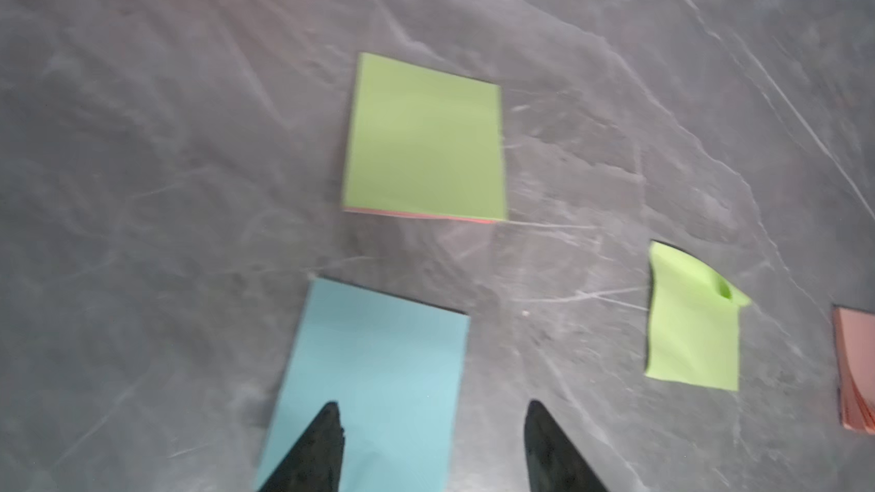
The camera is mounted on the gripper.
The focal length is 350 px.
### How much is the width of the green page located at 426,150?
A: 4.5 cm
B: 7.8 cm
B

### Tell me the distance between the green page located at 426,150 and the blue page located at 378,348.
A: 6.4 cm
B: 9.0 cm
B

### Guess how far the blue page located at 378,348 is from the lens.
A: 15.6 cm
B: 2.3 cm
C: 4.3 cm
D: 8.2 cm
A

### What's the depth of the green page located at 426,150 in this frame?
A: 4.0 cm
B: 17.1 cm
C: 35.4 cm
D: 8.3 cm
B

